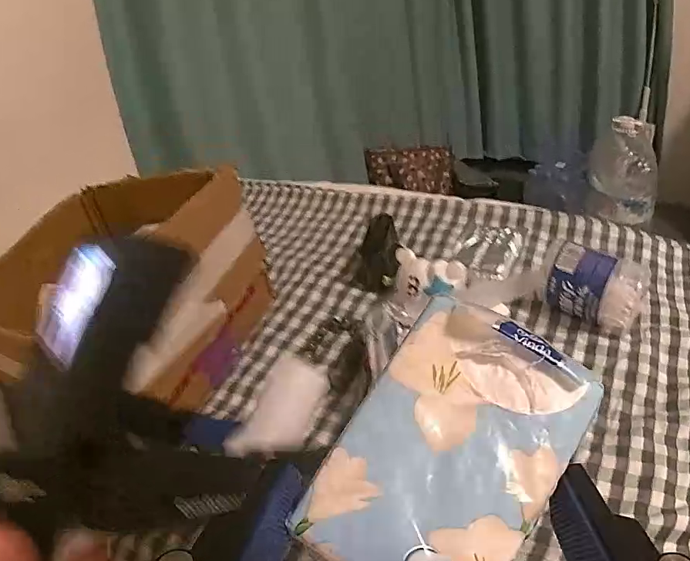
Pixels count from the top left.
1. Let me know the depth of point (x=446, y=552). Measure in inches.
~3.7 inches
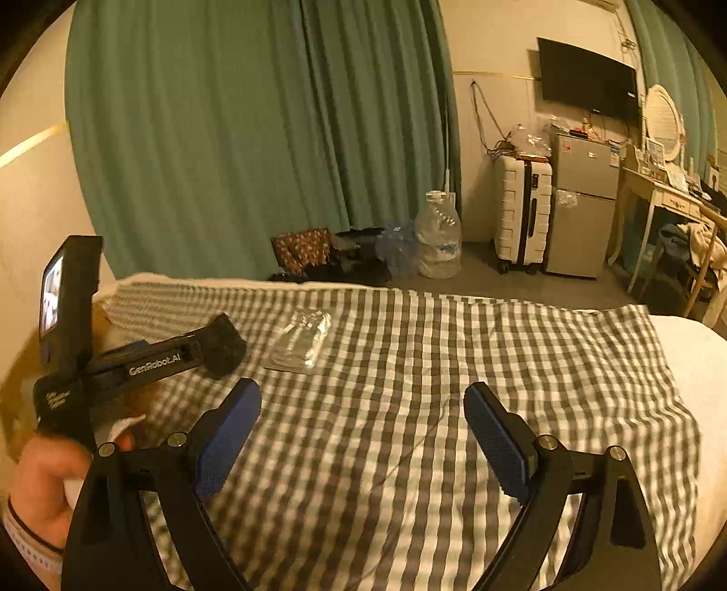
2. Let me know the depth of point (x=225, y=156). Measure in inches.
~39.6 inches
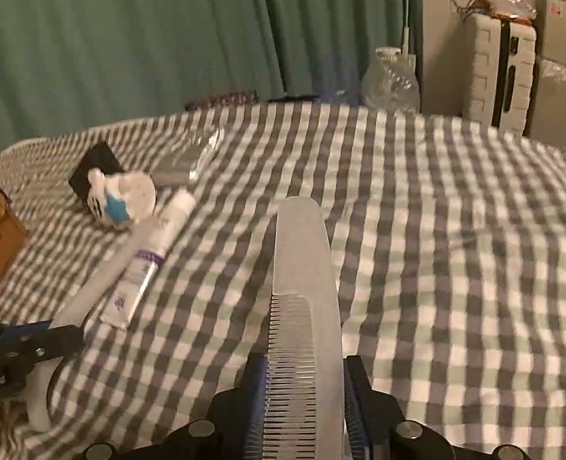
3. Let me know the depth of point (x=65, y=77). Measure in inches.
~32.9 inches
